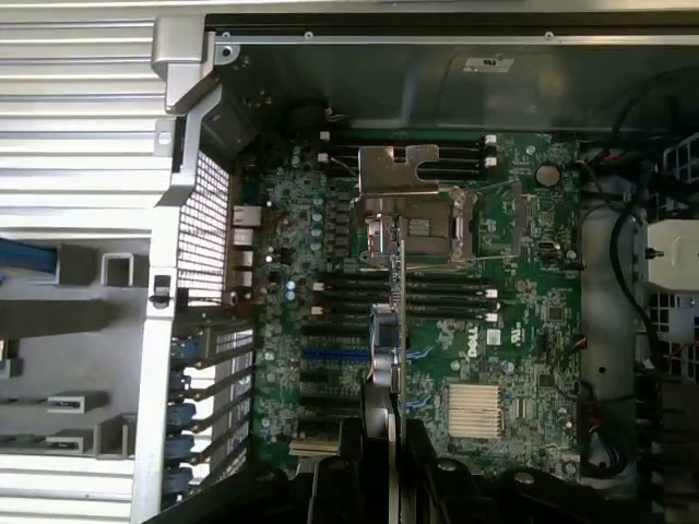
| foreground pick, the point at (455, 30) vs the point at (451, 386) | The point at (455, 30). |
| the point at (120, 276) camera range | 15.5 inches. |
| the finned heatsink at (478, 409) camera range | 14.5 inches. |
